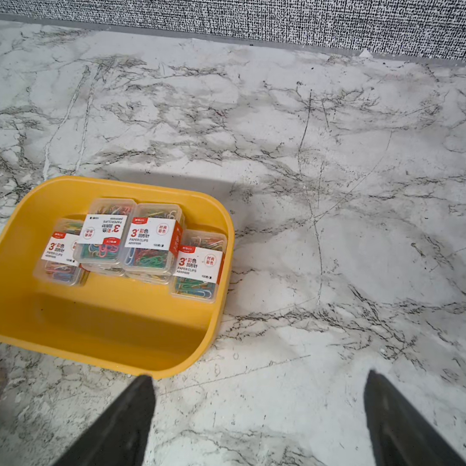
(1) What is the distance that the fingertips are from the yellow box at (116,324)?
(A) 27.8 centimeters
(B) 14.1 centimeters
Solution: (A) 27.8 centimeters
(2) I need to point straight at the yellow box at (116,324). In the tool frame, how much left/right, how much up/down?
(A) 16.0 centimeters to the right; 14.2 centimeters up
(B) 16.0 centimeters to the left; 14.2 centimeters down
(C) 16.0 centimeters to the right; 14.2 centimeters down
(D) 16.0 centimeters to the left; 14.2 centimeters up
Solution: (B) 16.0 centimeters to the left; 14.2 centimeters down
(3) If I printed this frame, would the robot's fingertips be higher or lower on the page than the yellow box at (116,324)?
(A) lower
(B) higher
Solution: (A) lower
